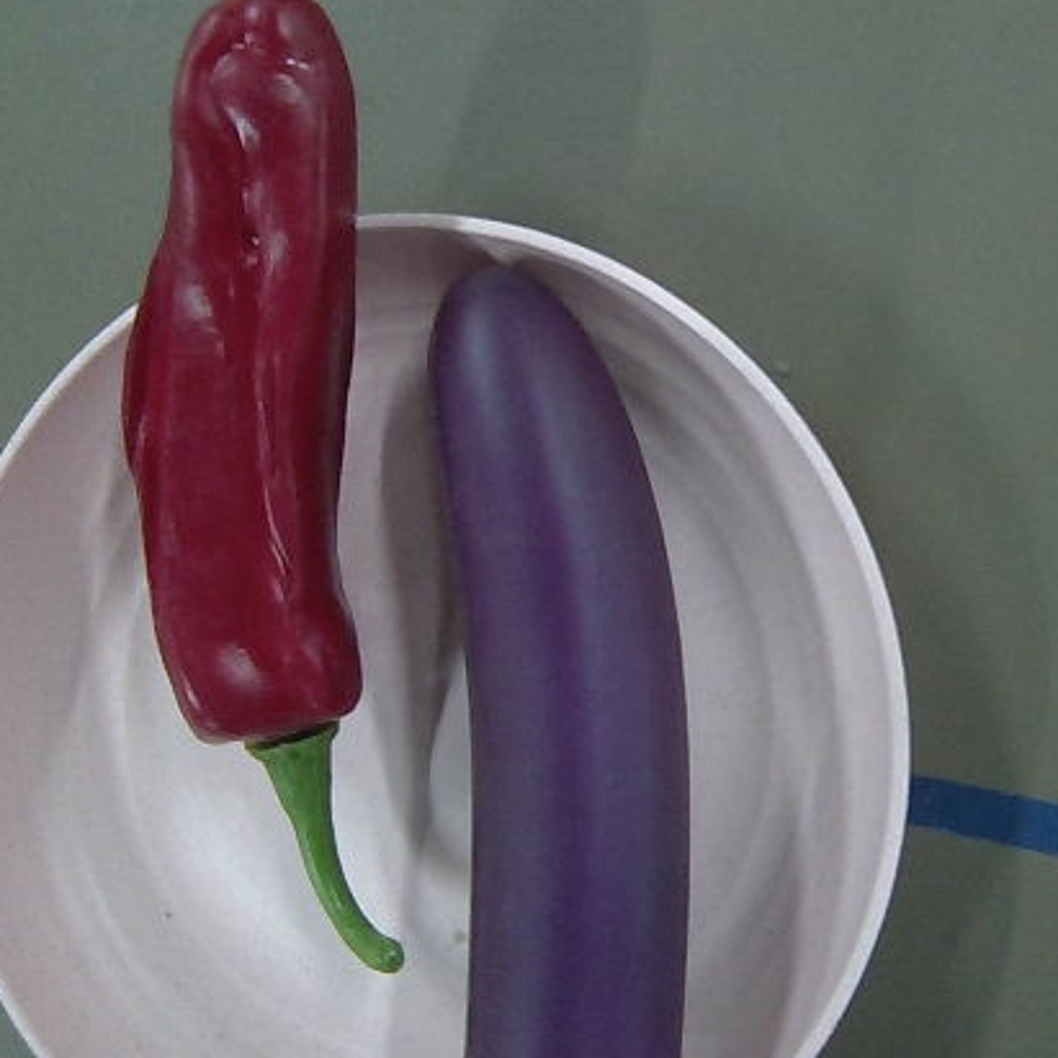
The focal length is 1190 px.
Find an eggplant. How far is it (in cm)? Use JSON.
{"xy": [549, 505], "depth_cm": 21.1}
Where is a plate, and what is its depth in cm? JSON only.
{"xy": [160, 956], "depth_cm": 25.6}
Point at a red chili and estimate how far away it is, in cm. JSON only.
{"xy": [240, 338], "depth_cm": 20.9}
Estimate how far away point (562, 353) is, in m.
0.22
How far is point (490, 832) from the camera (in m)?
0.21
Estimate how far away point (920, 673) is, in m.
0.24
